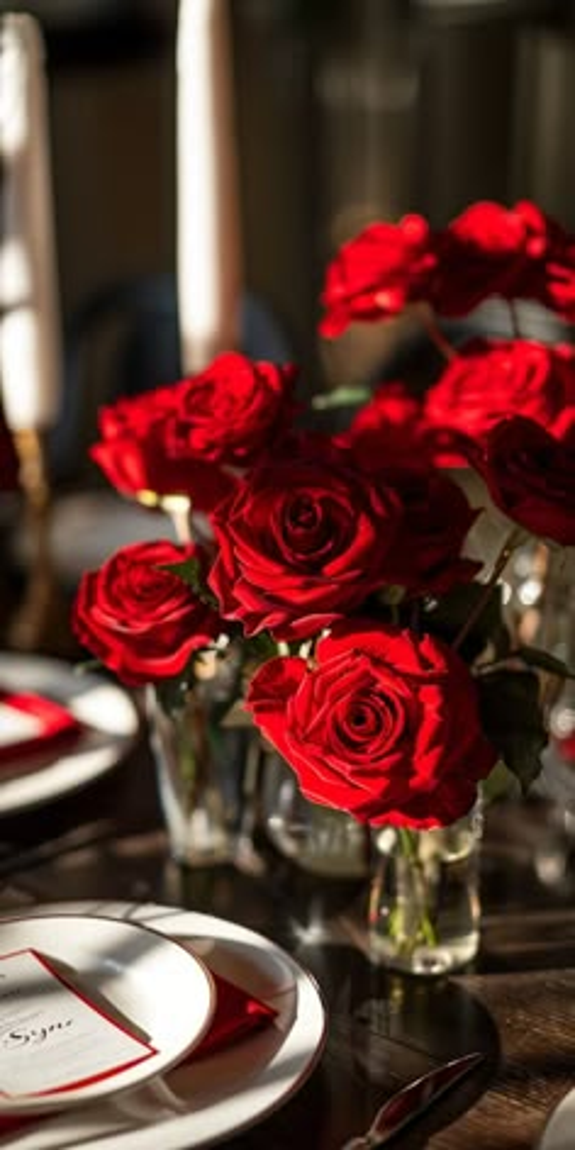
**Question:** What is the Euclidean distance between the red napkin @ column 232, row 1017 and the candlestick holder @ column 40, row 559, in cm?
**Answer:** 51.2 cm.

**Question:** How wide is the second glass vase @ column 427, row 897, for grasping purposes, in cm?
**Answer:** 4.4 cm.

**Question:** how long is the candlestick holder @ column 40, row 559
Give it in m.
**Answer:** 0.118 m.

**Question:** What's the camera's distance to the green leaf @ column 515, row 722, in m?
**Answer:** 1.082 m.

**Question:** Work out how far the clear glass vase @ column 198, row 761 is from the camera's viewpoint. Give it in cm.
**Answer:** 121.1 cm.

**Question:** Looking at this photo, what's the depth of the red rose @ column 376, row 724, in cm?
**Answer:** 99.7 cm.

